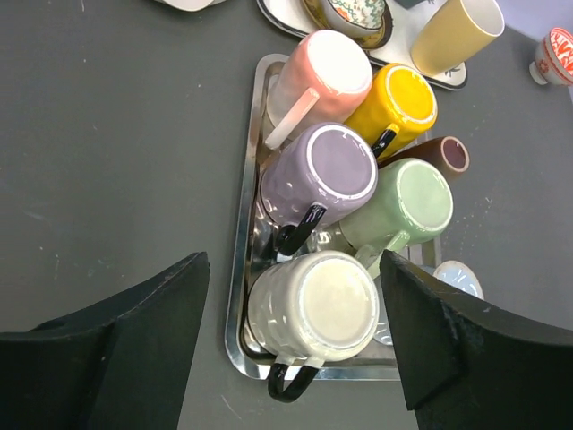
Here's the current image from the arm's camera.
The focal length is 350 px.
**Question:** Give the 3D distance separating the surface at (x=466, y=63) and the black handle at (x=302, y=380). In inches, please.
**Answer:** About 23 in

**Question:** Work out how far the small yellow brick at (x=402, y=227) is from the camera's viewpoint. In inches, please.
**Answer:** I can't tell, because I don't see any small yellow brick.

**Question:** How far is the surface at (x=151, y=206) to the surface at (x=179, y=116)? In inches, please.
**Answer:** About 4 in

**Question:** When you look at this picture and think about how far things are from the camera, which would you say is nearer, the surface at (x=349, y=146) or the surface at (x=530, y=114)?
**Answer:** The surface at (x=349, y=146)

